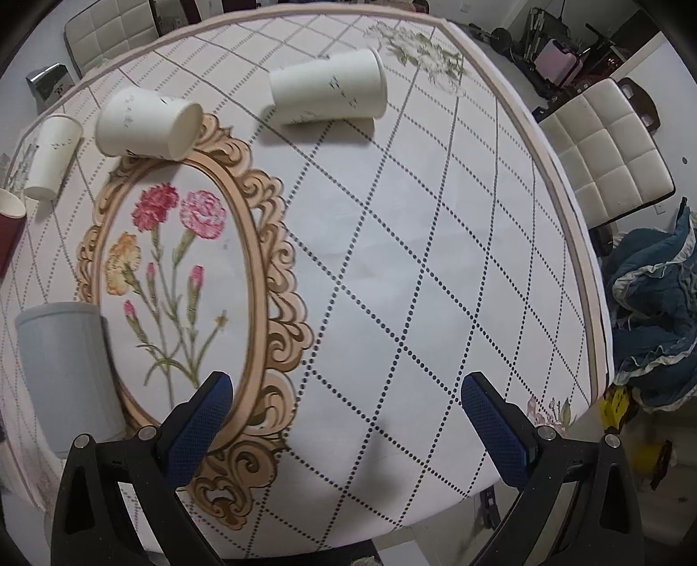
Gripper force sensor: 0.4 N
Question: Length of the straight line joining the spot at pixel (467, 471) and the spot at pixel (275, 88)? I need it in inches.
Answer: 14.1

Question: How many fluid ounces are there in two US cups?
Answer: Two US cups hold 16 US fluid ounces.

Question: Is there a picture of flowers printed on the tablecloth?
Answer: Yes, a bunch of flowers is printed inside an ornate oval frame.

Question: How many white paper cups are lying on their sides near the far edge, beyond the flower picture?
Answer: There are three white paper cups lying on their sides.

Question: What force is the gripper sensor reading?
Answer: 0.4 N

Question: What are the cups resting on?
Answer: A table with a patterned white cover

